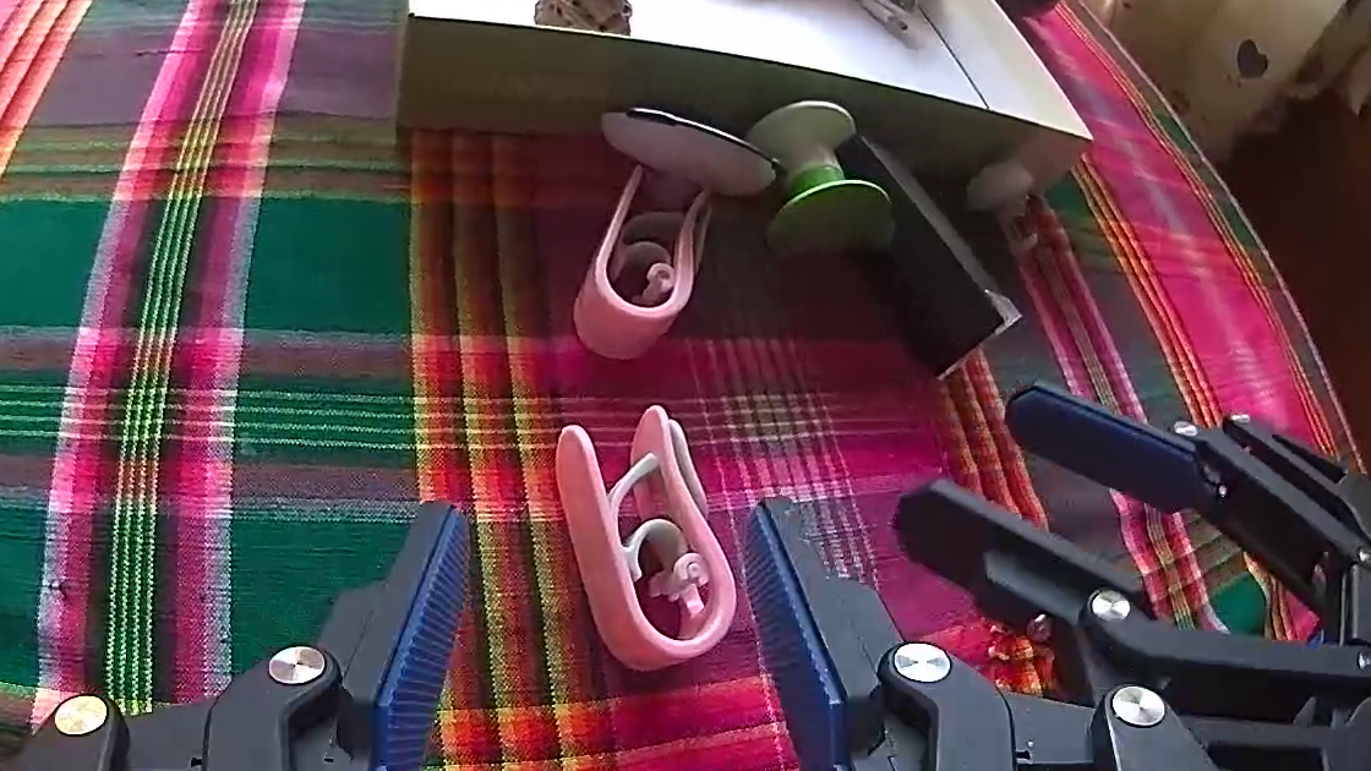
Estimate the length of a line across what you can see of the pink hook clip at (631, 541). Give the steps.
Real size ≈ 2.4 cm
Opposite edges: (577, 558), (706, 520)
Size in the image = sqrt((706 - 577)^2 + (558 - 520)^2) = 134 px
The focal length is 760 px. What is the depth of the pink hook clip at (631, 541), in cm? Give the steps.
Depth = focal length * real size / size in the image = 760 * 2.4 / 134 = 13.6 cm
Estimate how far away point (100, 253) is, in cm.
14.6
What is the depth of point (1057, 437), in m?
0.164
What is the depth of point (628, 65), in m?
0.179
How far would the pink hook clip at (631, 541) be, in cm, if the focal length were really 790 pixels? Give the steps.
Depth = focal length * real size / size in the image = 790 * 2.4 / 134 = 14.1 cm
